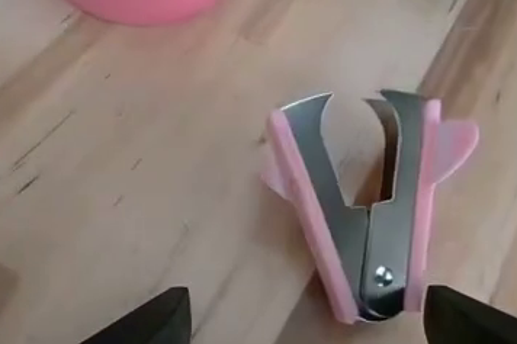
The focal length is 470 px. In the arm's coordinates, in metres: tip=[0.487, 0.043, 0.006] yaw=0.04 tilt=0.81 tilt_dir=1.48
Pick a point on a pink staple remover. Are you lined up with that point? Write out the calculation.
Pink staple remover: pixel (369, 211)
Where the gripper would land if lowered vertically: (303, 314)
Offset right in the image ≈ 0.014 m
Offset up in the image ≈ 0.022 m
Image right, in the arm's axes = (cos(yaw), sin(yaw)) = (cos(0.04), sin(0.04)) = (0.999, 0.040)
Image up, in the arm's axes = (-sin(yaw), cos(yaw)) = (-0.040, 0.999)
Move = offset right × image right + offset up × image up = 0.014 × (0.999, 0.040) + 0.022 × (-0.040, 0.999) = (0.013, 0.023) m
Goal = tip + move = (0.487, 0.043) + (0.013, 0.023) = (0.500, 0.066) m
Distance to move = √(0.013² + 0.023²) = 0.026 m
Lined up (within 0.02 m)? 0.026 ≥ 0.02, so no
